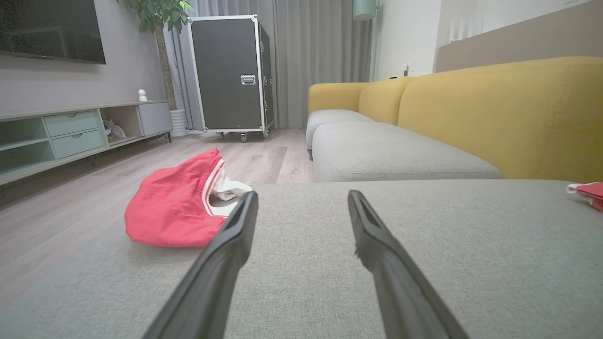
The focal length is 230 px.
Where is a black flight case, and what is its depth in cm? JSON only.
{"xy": [231, 75], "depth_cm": 250.6}
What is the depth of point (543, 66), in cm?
66.4
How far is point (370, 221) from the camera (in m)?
0.09
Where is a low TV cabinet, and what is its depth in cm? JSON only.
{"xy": [70, 132], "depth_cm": 157.7}
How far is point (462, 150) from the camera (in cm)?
97.2
